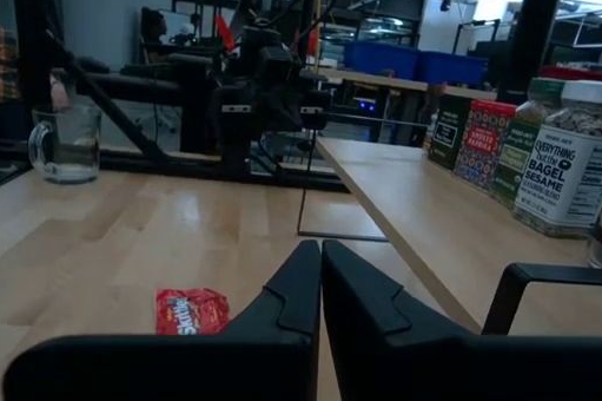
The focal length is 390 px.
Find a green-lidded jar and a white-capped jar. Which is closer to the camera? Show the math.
Green-lidded jar: at (543, 105), depth ≈ 30.0 cm
White-capped jar: at (584, 133), depth ≈ 25.0 cm
Compare the depths: 25.0 < 30.0
Closer to the camera: white-capped jar
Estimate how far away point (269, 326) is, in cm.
6.0
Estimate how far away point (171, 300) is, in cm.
36.9
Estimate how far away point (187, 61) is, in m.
1.085
